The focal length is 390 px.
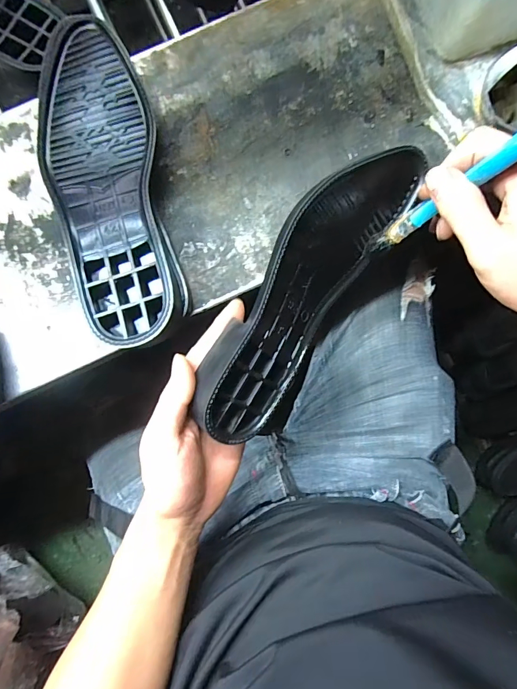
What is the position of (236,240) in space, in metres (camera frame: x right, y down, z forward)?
(-0.020, -0.094, 0.350)

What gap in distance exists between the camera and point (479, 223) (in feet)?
0.802

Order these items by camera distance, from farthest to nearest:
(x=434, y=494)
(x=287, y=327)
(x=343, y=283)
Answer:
(x=434, y=494) → (x=343, y=283) → (x=287, y=327)

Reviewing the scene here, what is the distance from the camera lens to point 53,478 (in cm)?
109.8

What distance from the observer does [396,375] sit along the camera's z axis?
1.550ft

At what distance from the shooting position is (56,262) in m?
0.347

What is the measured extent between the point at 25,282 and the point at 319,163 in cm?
28.5

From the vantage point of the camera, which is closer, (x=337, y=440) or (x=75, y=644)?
(x=75, y=644)

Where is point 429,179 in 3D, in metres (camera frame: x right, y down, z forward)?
(0.111, -0.108, 0.252)

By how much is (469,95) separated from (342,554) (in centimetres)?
38.8

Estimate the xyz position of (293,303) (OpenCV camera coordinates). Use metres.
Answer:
(0.028, -0.033, 0.307)

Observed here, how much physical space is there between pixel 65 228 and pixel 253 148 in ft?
0.578

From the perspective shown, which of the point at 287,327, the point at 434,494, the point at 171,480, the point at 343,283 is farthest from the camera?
the point at 434,494

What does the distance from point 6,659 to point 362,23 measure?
1.302 meters

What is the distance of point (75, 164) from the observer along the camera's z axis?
325 millimetres

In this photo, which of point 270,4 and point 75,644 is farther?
point 270,4

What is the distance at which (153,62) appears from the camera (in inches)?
13.77

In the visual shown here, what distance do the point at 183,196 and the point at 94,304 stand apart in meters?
0.129

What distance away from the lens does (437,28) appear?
312 mm

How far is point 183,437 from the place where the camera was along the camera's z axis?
0.282m

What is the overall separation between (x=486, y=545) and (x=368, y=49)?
126.3 centimetres

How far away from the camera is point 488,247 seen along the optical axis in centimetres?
24.4

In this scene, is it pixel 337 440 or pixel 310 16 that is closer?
pixel 310 16
